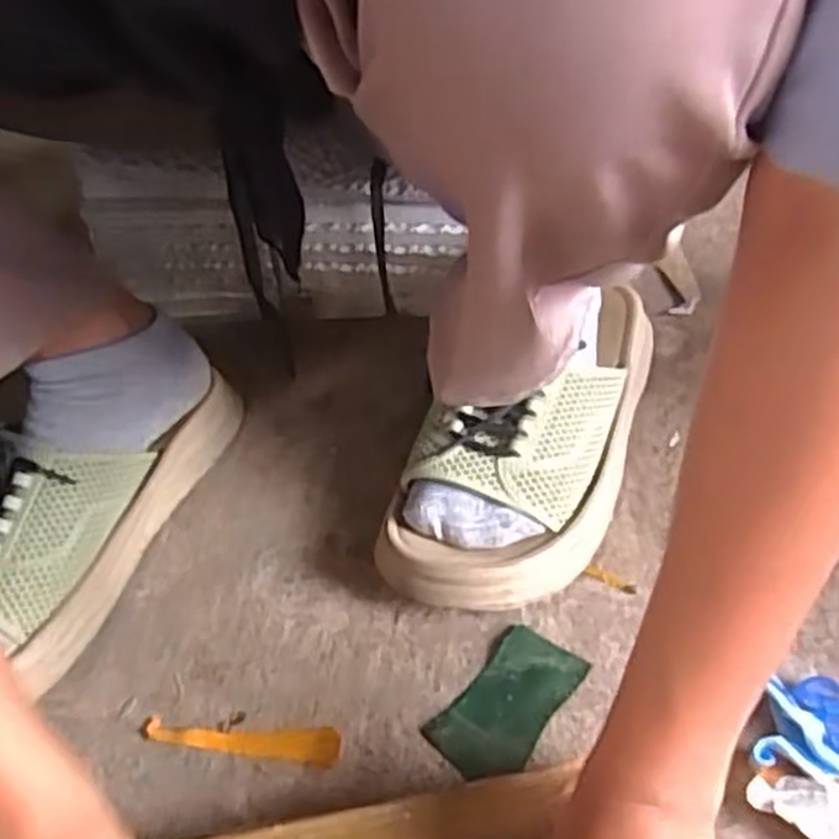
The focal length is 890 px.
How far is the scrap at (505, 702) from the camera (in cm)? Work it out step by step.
Edges: (565, 649), (459, 774)
True span: about 7.6 cm
Span in the image = sqrt((565 - 459)^2 + (774 - 649)^2) = 164 px
Depth = focal length * true span / span in the image = 890 * 7.6 / 164 = 41.2 cm
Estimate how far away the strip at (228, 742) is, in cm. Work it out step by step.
Edges: (143, 736), (340, 748)
True span: about 9.2 cm
Span in the image = sqrt((340 - 143)^2 + (748 - 736)^2) = 197 px
Depth = focal length * true span / span in the image = 890 * 9.2 / 197 = 41.6 cm
